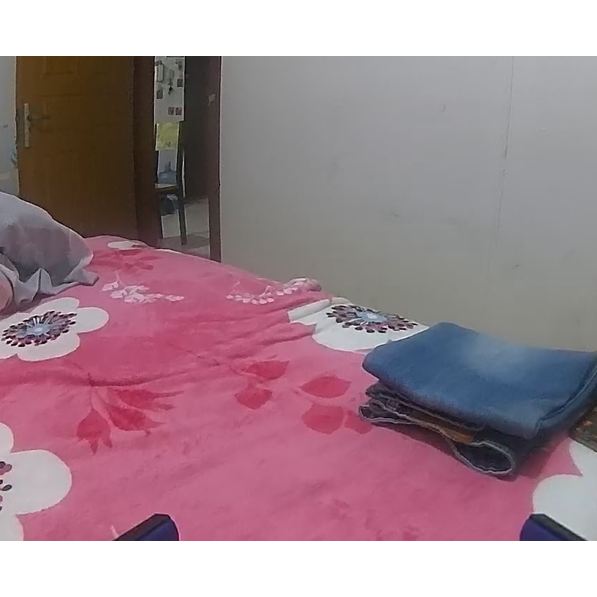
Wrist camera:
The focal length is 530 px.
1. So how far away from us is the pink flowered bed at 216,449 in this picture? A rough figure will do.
437 mm
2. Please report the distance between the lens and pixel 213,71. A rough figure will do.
1989 mm
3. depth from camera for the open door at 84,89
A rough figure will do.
2141 mm
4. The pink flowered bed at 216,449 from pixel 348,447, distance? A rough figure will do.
115 mm
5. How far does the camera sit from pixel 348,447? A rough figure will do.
444 mm
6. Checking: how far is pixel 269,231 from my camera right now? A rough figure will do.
1943 mm
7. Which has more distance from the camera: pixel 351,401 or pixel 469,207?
pixel 469,207
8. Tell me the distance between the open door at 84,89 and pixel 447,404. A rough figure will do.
2306 mm
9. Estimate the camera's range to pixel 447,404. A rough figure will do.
416 mm
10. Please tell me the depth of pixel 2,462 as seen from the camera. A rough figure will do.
411 mm
